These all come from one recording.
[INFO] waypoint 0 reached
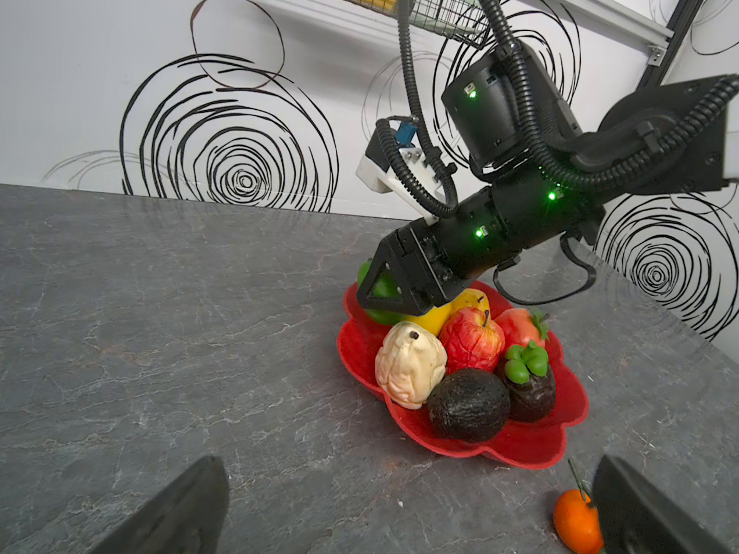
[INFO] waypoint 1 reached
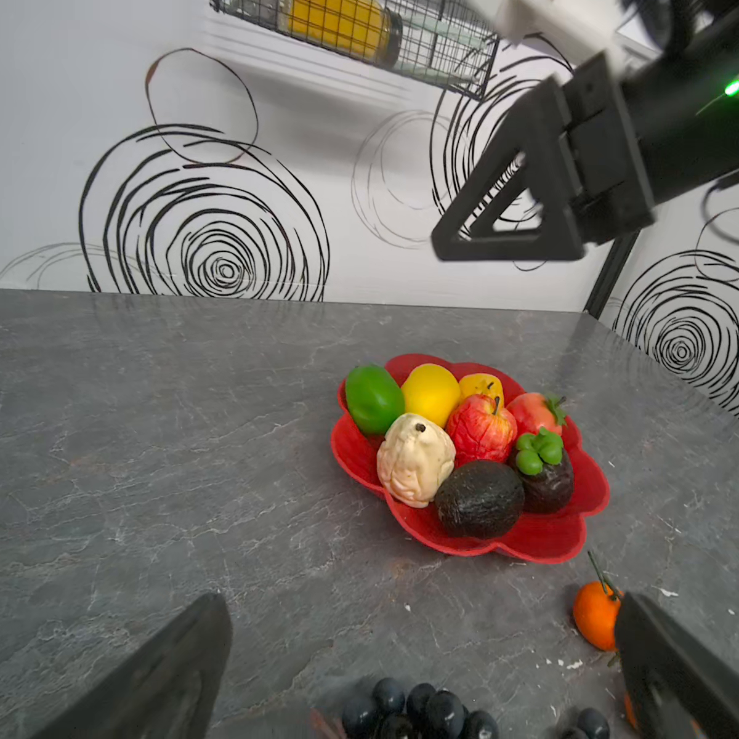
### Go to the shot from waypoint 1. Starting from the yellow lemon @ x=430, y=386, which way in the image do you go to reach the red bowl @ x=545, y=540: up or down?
Down

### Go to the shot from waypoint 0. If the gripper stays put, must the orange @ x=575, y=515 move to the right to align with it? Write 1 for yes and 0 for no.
0

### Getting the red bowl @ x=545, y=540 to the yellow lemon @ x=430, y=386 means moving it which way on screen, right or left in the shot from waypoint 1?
Left

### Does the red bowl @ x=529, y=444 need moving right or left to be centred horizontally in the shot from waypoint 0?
Left

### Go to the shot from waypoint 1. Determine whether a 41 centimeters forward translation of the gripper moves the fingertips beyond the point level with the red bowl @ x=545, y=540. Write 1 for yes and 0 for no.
1

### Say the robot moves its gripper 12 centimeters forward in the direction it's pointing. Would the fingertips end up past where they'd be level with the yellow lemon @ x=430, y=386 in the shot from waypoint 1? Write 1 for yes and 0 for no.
0

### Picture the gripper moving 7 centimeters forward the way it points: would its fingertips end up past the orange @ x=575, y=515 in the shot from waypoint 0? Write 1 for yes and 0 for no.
0

